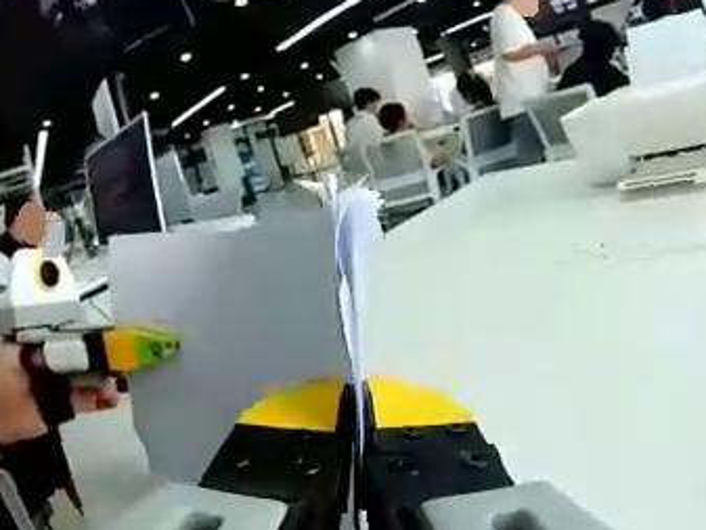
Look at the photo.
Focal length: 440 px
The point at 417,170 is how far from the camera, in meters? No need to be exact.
2.90 meters.
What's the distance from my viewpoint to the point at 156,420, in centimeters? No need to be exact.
29 centimeters.
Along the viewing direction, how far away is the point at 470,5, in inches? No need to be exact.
191 inches.
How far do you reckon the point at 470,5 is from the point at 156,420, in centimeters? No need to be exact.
595 centimeters.
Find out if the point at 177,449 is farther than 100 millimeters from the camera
Yes.
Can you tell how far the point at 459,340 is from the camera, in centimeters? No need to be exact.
43 centimeters.
